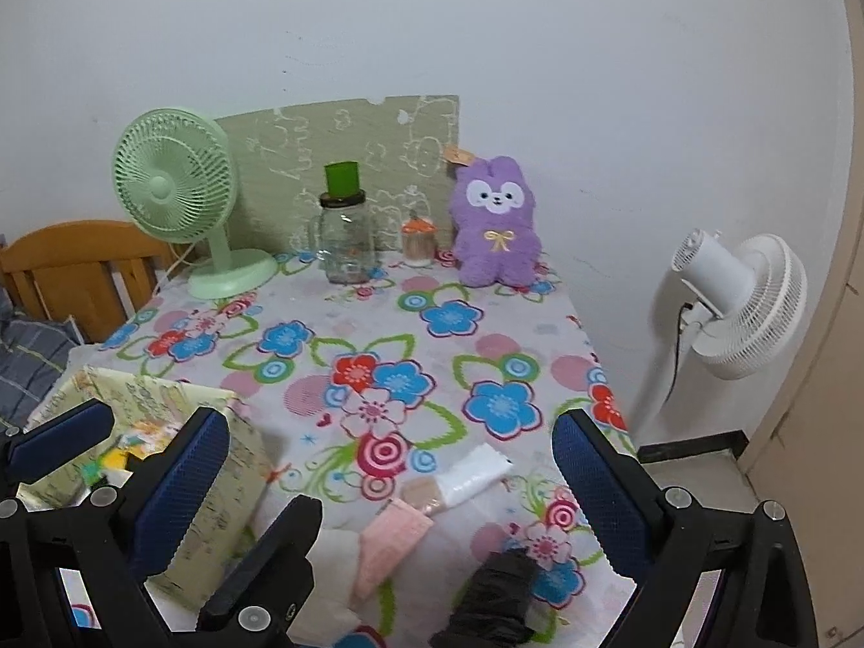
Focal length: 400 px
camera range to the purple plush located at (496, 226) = 57.8 centimetres
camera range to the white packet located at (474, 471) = 29.6 centimetres
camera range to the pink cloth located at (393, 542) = 25.2 centimetres
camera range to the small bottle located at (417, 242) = 65.2 centimetres
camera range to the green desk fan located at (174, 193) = 49.7 centimetres
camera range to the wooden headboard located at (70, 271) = 83.9 centimetres
